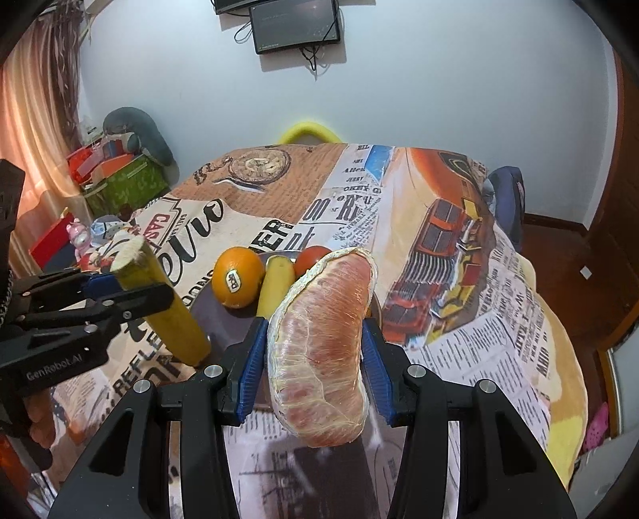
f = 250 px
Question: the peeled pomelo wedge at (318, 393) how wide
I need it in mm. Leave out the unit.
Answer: 40

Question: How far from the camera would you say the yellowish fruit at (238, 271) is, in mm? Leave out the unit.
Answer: 222

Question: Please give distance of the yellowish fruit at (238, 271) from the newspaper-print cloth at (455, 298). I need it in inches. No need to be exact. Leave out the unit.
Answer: 9

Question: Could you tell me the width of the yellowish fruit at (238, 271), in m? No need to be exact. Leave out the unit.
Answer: 0.05

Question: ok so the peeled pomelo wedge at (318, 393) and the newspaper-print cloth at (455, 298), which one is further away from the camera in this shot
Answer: newspaper-print cloth

